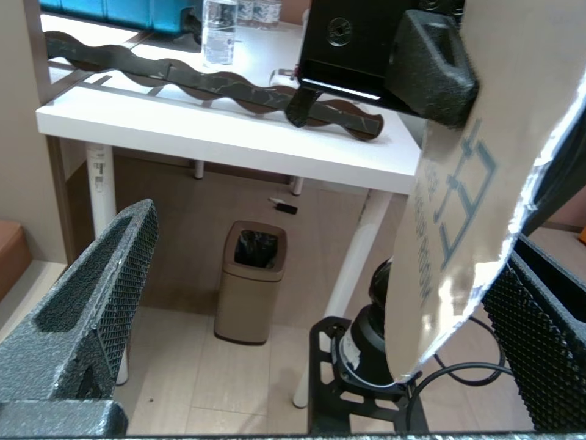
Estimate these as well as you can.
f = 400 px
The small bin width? 14.7 cm
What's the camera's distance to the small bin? 114.8 cm
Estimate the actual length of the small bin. 34.8 cm
